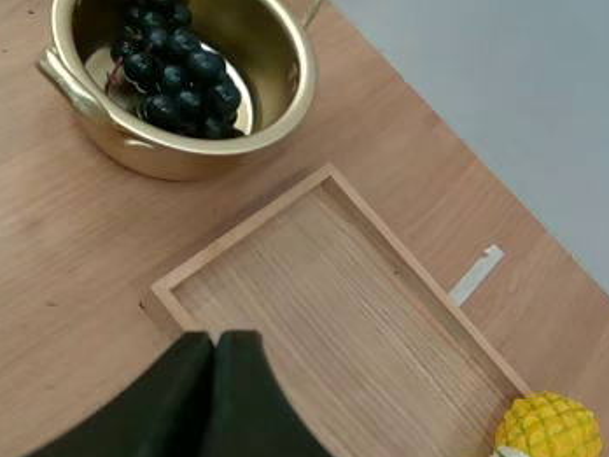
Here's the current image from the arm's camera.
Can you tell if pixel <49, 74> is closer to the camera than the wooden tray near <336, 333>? Yes
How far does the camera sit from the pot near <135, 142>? It's 0.374 metres away.
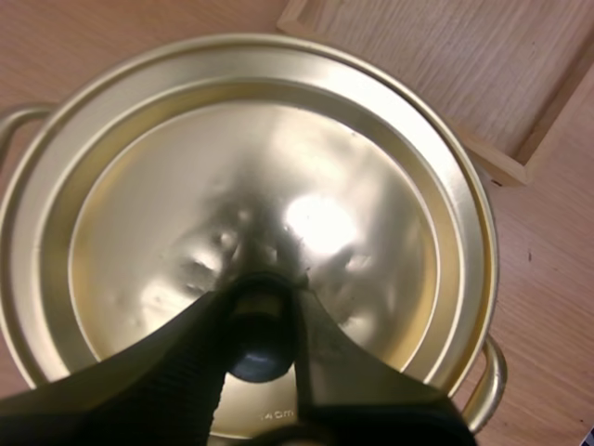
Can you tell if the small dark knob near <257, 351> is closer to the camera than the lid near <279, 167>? Yes
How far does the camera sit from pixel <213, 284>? It's 0.138 metres away.
